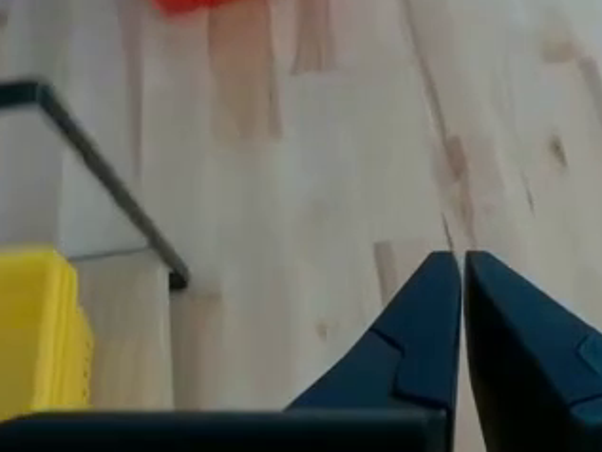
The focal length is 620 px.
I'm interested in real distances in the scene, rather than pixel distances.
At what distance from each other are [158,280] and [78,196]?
10.5 centimetres

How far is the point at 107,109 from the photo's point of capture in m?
0.422

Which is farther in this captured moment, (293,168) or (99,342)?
(293,168)

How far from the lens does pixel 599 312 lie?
32.8cm

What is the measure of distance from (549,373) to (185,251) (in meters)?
0.321

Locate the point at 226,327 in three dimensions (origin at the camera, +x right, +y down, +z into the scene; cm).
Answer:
(-3.8, 5.4, 35.1)

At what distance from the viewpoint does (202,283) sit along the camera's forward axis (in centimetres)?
36.3

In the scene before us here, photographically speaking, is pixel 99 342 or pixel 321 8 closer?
pixel 99 342

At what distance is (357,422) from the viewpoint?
0.035 metres

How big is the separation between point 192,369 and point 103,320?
5.6 cm

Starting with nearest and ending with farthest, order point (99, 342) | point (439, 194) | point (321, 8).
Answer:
1. point (99, 342)
2. point (439, 194)
3. point (321, 8)

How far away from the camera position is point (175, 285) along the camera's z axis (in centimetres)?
35.8

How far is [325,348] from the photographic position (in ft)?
1.113

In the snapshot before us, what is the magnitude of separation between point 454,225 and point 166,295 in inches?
6.44

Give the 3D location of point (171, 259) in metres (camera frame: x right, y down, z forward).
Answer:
(-0.064, 0.017, 0.337)

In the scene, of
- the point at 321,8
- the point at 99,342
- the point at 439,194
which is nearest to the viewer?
the point at 99,342

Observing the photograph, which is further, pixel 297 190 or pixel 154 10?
pixel 154 10

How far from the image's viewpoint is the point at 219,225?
1.235ft

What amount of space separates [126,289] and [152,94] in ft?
0.511

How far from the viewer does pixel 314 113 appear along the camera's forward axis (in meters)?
0.402

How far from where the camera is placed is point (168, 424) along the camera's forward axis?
1.45 inches

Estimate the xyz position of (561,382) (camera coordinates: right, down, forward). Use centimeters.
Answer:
(2.7, 1.6, 6.1)

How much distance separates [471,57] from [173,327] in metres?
0.256
